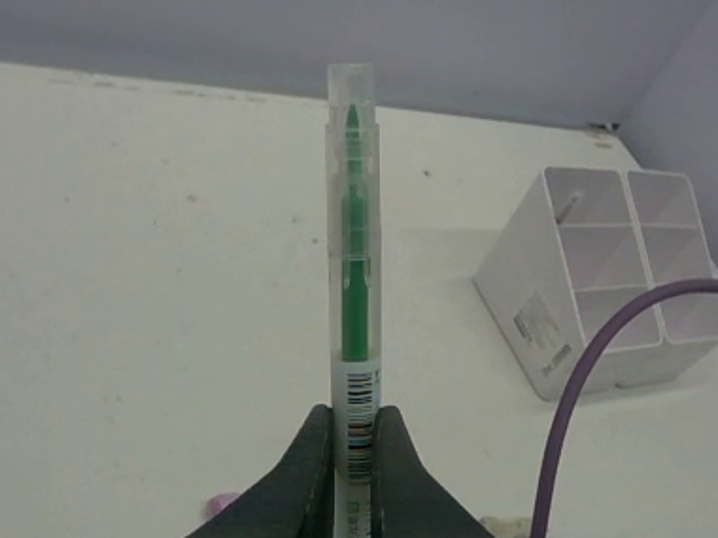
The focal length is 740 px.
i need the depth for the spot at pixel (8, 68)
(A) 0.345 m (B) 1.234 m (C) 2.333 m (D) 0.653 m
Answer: D
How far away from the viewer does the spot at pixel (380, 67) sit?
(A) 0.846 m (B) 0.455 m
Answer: A
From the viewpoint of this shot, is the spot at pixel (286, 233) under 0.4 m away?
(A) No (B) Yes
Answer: A
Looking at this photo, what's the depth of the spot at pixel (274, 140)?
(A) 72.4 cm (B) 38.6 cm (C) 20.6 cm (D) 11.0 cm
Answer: A
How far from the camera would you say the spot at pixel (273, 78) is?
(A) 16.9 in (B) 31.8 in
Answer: B
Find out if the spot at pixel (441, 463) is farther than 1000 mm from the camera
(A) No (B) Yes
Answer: A
